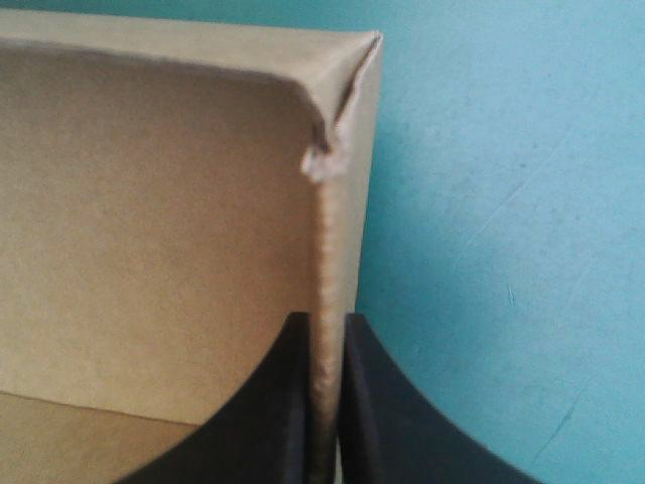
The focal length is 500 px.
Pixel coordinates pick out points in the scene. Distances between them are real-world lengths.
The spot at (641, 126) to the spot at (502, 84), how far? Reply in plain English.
It's about 5.8 centimeters.
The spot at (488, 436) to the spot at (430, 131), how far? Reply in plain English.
It's about 13.4 centimeters.
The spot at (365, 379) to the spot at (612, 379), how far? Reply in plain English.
It's about 16.9 centimeters.
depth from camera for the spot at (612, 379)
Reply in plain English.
Around 20.8 centimeters.
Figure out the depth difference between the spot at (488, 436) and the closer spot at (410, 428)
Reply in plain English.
My estimate is 14.2 centimeters.
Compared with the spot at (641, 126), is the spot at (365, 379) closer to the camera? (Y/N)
Y.
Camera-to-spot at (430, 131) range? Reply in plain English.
Approximately 22.1 centimeters.
